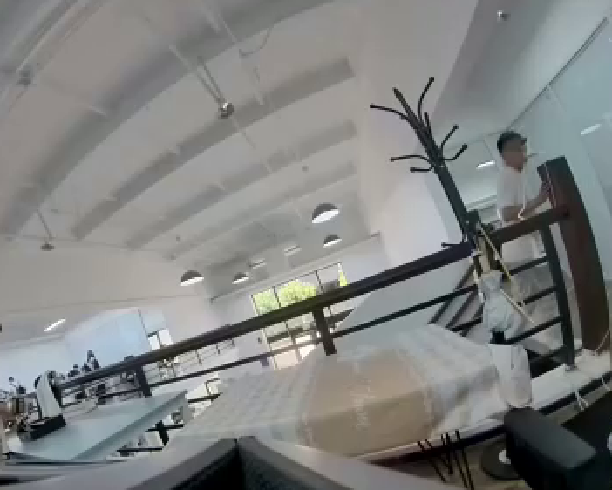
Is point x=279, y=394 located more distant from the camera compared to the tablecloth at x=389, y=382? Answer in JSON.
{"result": true}

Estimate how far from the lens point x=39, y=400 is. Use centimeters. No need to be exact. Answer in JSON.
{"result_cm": 126}

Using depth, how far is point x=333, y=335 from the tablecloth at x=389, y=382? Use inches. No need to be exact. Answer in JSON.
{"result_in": 30}

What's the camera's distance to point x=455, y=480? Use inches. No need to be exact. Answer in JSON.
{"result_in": 36}

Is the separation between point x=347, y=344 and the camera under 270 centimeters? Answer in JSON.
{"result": true}

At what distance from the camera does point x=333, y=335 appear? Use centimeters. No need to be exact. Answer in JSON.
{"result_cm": 142}

